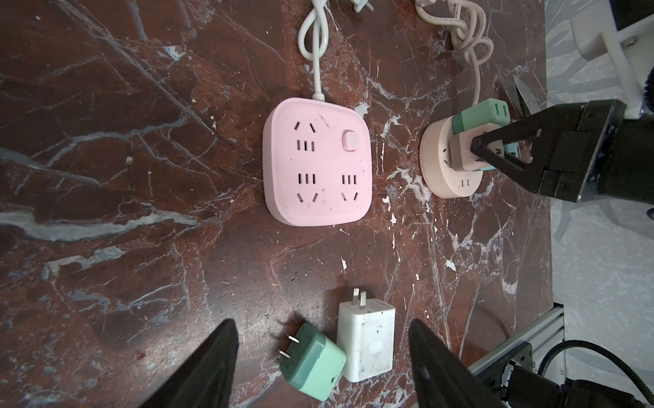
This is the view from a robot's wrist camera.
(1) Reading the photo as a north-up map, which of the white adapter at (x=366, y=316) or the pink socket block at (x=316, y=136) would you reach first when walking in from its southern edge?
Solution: the white adapter
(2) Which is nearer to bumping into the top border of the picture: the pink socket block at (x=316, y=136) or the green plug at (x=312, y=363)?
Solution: the pink socket block
